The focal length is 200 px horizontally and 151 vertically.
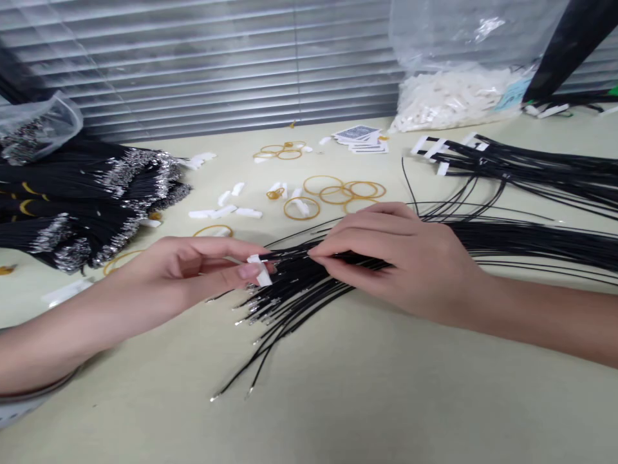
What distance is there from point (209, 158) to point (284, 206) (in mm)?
217

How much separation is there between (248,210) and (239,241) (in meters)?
0.102

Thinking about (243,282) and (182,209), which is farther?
(182,209)

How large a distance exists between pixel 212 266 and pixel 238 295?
0.037 meters

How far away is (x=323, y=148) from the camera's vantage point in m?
0.347

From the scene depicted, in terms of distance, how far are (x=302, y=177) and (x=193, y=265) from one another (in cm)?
20.8

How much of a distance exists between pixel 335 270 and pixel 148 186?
0.841 feet

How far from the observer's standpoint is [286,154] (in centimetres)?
34.0

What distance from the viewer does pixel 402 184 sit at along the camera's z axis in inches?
10.51

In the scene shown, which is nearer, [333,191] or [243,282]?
[243,282]

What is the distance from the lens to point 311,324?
14.3 cm

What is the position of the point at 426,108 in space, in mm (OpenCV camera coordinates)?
(192, -272, 356)

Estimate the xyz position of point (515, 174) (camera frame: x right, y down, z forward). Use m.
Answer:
(0.235, -0.088, 0.258)

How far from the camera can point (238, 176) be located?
293 millimetres

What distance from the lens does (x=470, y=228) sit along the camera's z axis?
0.197 metres

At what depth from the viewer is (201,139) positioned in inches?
15.99

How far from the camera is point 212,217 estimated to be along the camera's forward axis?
0.736 feet

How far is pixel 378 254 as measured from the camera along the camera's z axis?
11.0cm

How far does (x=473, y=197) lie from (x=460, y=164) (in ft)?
0.237

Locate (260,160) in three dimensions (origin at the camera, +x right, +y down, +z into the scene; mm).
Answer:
(-81, -157, 327)
